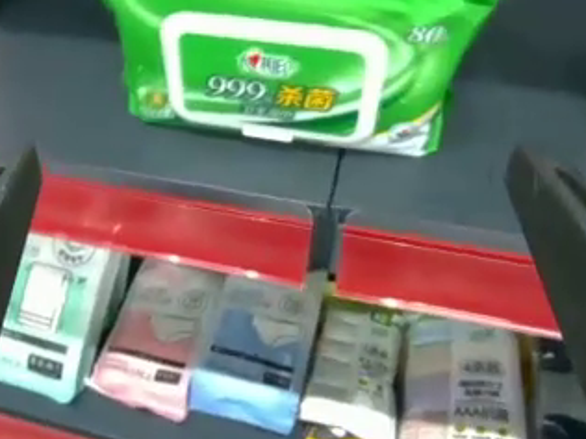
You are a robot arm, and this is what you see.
Which object, pixel <169, 0> or pixel <275, 388>, has more distance to the camera?
Pixel <275, 388>.
Next, the distance between the green wipes pack at <292, 37> and pixel <429, 413>.
46.4 centimeters.
How far into the scene is the green wipes pack at <292, 37>, counting from the camera?
30.2 centimeters.
Estimate how far from the lens pixel <41, 351> is.
66.7 centimeters.
Report the depth value at pixel <162, 2>.
30.2 centimeters.
Pixel <429, 413> is it farther from camera than pixel <392, 260>? Write 1 for yes and 0 for no.
1
For this image, determine the depth of pixel <397, 404>.
67.3 centimeters.
